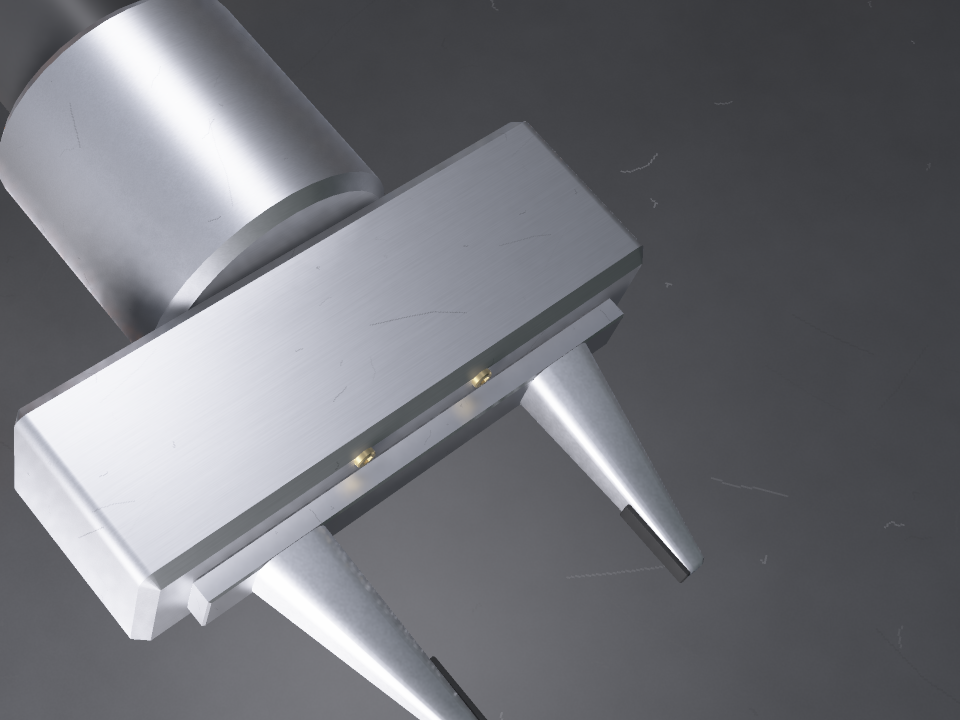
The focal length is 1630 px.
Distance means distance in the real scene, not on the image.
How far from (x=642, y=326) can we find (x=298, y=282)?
31.1cm

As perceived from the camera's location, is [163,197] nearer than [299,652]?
Yes

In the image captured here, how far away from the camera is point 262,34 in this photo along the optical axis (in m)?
0.718

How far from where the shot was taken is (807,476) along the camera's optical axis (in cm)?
61.9

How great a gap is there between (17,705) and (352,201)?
0.956ft

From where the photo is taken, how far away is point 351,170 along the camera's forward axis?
36.2cm

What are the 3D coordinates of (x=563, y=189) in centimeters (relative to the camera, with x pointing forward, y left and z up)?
(38.7, -2.0, 4.0)

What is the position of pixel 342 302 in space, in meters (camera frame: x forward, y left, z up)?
(0.358, 0.030, 0.013)

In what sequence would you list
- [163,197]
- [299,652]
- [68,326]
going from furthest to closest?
[68,326]
[299,652]
[163,197]

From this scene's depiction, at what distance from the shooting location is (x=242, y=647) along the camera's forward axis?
0.584m

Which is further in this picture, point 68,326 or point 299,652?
point 68,326

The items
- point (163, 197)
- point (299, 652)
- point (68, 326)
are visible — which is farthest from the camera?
point (68, 326)

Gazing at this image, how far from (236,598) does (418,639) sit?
25.3 cm

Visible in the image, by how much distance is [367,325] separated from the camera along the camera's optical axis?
14.03 inches

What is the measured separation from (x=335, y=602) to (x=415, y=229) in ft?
0.291

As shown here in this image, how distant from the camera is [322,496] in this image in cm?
34.6

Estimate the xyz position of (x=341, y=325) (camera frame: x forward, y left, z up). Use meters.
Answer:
(0.355, 0.030, 0.007)

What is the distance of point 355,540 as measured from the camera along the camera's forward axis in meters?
0.605

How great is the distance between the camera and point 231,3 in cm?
72.7

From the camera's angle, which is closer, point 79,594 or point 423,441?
point 423,441

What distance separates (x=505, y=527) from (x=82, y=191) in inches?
11.30

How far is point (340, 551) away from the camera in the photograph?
0.341 m

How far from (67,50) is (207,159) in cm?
4.1
